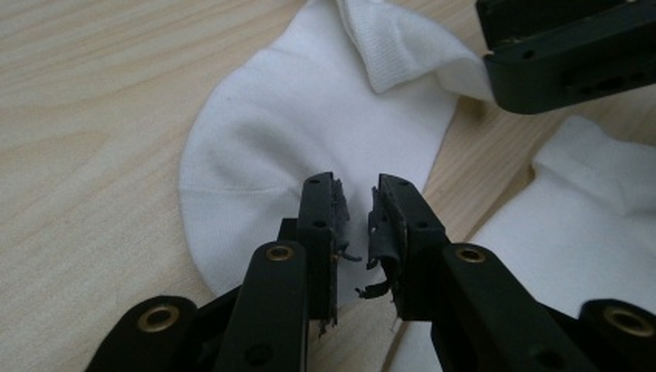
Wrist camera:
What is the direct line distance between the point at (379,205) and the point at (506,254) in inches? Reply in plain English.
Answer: Taking depth into account, the point at (379,205) and the point at (506,254) are 2.3 inches apart.
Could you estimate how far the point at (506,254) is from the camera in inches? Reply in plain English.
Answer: The camera depth at the point at (506,254) is 4.8 inches.
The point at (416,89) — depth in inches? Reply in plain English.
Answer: Looking through the camera, the point at (416,89) is about 5.8 inches away.
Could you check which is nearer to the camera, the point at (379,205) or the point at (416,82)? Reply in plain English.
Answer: Of the point at (379,205) and the point at (416,82), the shallower in depth is the point at (379,205).
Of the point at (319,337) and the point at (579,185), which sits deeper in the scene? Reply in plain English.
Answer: Of the point at (319,337) and the point at (579,185), the more remote from the camera is the point at (579,185).
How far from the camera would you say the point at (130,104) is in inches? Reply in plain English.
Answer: From where the picture was taken, the point at (130,104) is about 4.7 inches away.
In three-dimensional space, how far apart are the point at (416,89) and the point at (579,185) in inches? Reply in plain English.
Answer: The point at (416,89) and the point at (579,185) sit about 3.1 inches from each other.
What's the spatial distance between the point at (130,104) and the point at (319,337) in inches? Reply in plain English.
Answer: The distance of the point at (130,104) from the point at (319,337) is about 4.0 inches.
